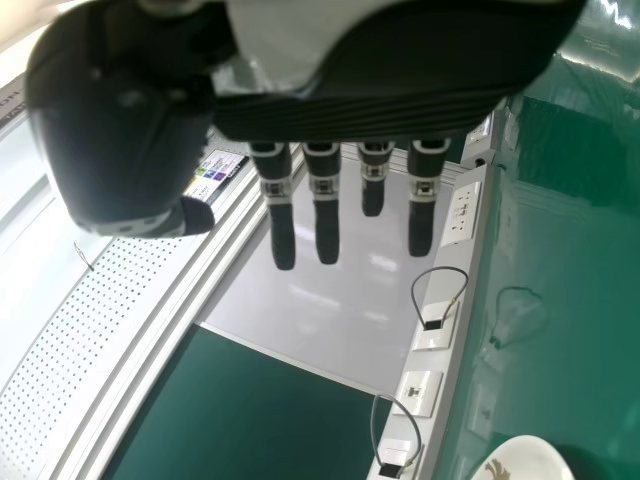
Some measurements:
Checking: how far is the surface at column 530, row 263 from my camera right now (mm)?
429
Tell me the distance from the viewpoint to the surface at column 308, row 324. I need it in mm.
844
Can you tell how far the perforated panel located at column 60, row 341 is from the camera (mm)? If something is missing from the image, reply missing.
744
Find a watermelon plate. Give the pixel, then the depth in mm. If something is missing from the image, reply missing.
missing
